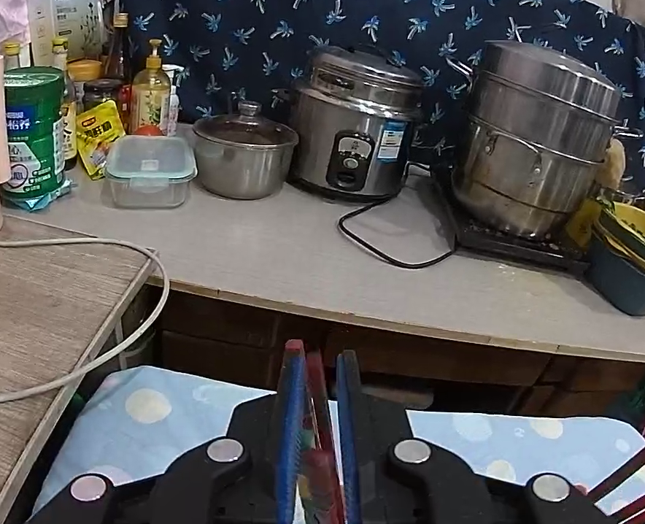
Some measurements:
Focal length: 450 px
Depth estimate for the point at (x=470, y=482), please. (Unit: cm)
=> Maybe 6.9 centimeters.
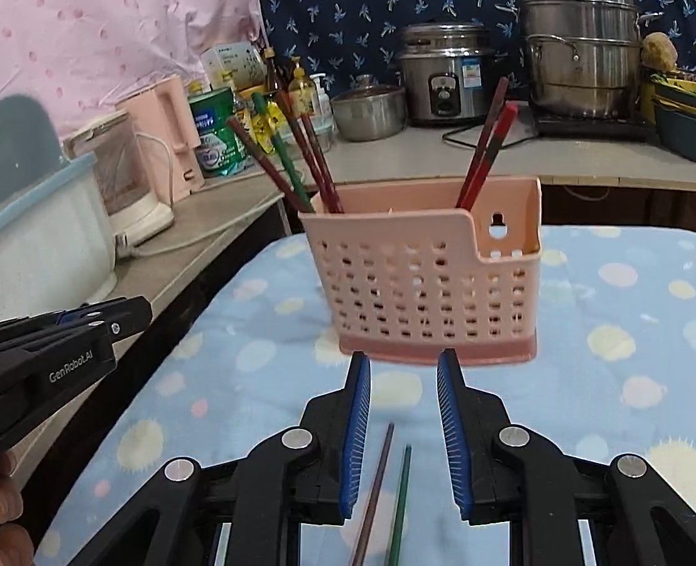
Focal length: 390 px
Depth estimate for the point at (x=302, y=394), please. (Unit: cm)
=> Maybe 34.3 centimeters.
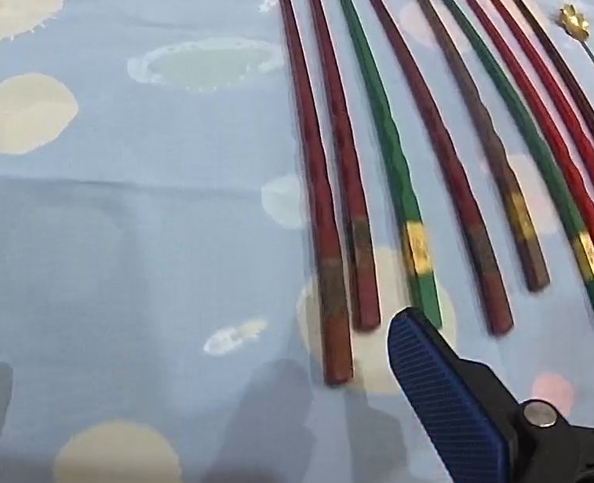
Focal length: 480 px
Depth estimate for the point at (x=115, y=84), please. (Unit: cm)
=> Maybe 19.0 centimeters.
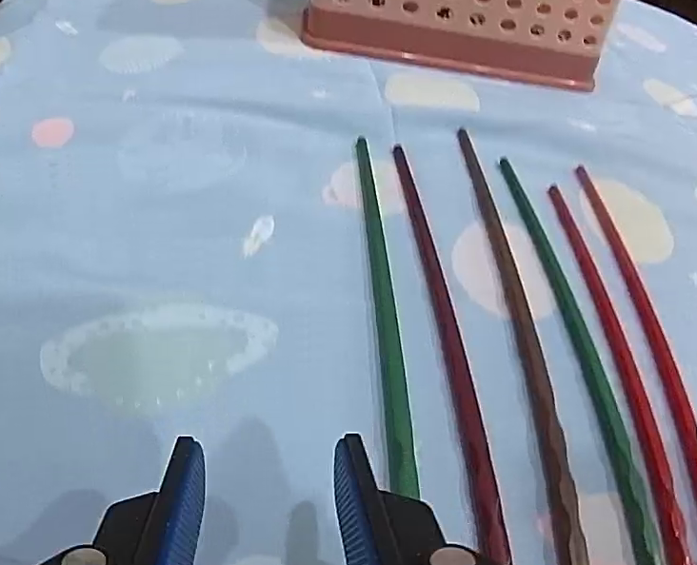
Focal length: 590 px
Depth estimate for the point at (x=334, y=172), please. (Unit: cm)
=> Maybe 24.2 centimeters.
